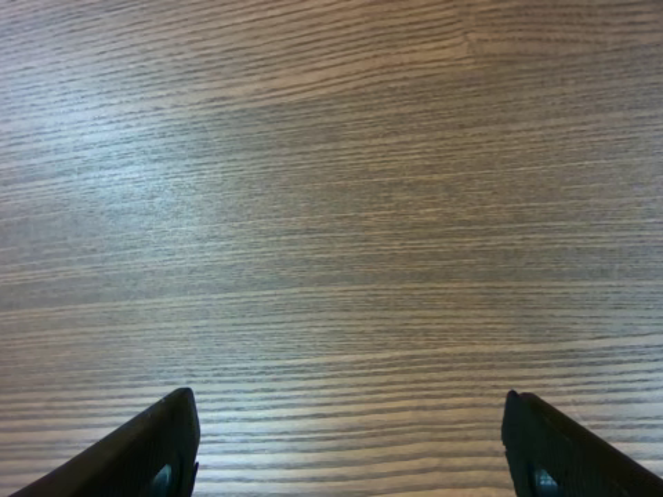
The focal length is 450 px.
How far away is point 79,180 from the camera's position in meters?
0.223

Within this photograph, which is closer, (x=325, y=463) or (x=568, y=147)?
(x=568, y=147)

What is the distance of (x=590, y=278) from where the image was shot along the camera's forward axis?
18.1 cm

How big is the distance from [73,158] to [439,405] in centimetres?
21.0

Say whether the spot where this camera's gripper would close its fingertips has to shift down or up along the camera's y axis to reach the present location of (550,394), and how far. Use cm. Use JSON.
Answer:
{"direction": "down", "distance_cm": 3.0}

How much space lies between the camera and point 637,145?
16.9 centimetres

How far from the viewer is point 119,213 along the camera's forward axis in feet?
0.728

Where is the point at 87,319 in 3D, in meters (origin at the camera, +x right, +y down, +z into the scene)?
(-0.124, 0.036, 0.236)

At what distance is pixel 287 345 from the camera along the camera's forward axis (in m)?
0.215

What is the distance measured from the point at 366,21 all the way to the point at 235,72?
0.061 metres

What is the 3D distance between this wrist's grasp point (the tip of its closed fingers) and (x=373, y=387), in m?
0.120

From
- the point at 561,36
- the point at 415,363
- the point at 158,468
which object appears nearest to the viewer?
the point at 158,468

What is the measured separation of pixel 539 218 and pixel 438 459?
121 mm

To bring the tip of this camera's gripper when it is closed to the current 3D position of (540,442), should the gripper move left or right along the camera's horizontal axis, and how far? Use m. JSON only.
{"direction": "right", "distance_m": 0.030}

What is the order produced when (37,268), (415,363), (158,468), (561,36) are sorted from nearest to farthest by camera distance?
(158,468) → (561,36) → (415,363) → (37,268)

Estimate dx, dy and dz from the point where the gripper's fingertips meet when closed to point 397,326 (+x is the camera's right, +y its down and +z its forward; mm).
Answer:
(24, 1, 108)

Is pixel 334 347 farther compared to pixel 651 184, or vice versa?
pixel 334 347

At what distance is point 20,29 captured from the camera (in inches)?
8.52

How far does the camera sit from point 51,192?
0.228 metres

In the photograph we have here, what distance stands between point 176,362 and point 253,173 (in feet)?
0.340

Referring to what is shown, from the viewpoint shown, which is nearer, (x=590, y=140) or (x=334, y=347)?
(x=590, y=140)

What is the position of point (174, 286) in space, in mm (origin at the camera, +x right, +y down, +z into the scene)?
(-76, 18, 222)

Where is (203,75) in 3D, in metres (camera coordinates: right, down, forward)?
(-0.056, -0.077, 0.202)

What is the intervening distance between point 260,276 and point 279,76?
0.090 m

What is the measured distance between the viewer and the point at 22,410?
255mm

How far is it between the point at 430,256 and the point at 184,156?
12.1 cm

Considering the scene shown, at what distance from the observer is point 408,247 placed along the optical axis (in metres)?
0.195
